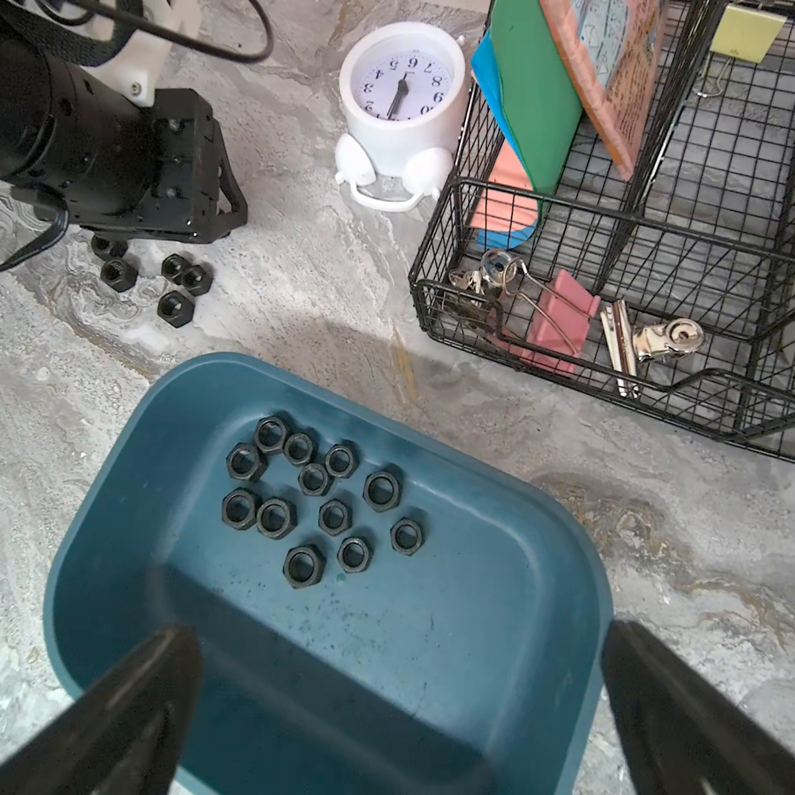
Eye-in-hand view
the small white dial at [401, 87] offset above or below gripper aim (wrist camera):
127 mm up.
gripper advance to level with the small white dial at [401, 87]:
305 mm.
end effector tip to the nut at [304, 561] distance:
179 mm.
gripper lateral delta to the small white dial at [401, 87]:
6 mm to the left.
